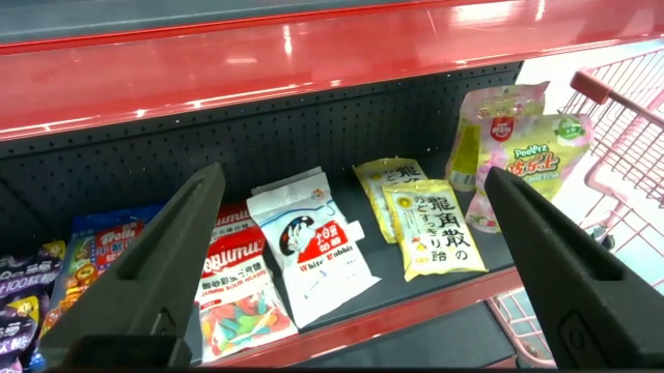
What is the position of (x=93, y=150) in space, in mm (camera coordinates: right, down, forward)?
(-359, -66, 506)

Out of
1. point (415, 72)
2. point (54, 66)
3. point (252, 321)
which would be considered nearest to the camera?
point (54, 66)

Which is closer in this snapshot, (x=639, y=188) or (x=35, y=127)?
(x=35, y=127)

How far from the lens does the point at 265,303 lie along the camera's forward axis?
1.571 ft

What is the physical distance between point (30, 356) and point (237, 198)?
1.165 ft

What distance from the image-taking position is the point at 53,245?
21.10 inches

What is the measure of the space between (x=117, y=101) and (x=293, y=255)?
0.38 m

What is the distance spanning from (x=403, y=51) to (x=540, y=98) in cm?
49.2

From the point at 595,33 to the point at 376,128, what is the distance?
0.44 m

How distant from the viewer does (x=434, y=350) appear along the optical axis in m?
0.84

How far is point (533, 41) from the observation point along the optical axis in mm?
208

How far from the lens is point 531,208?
10.7 cm

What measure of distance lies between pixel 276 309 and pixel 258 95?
37.3 centimetres

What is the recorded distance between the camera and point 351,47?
7.19 inches

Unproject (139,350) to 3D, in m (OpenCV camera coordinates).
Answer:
(-0.036, 0.029, 0.062)

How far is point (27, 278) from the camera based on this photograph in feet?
1.66

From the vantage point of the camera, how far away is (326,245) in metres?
0.53

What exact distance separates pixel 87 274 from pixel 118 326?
1.741 ft

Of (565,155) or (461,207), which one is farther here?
(461,207)

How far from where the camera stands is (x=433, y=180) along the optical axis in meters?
0.65

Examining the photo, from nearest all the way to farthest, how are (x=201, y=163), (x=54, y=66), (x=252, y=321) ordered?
(x=54, y=66), (x=252, y=321), (x=201, y=163)

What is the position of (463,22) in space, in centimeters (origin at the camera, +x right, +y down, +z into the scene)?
(7.6, -10.0, 19.4)

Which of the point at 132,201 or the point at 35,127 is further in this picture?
the point at 132,201
